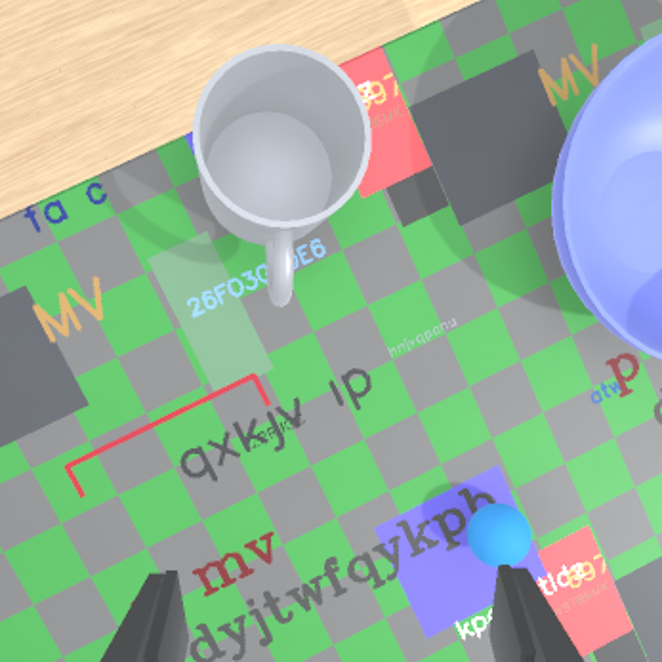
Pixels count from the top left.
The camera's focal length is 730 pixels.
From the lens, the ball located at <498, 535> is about 437 millimeters away.
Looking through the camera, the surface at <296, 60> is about 344 millimeters away.
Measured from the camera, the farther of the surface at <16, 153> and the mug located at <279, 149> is the surface at <16, 153>.
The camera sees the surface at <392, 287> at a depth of 459 millimeters.
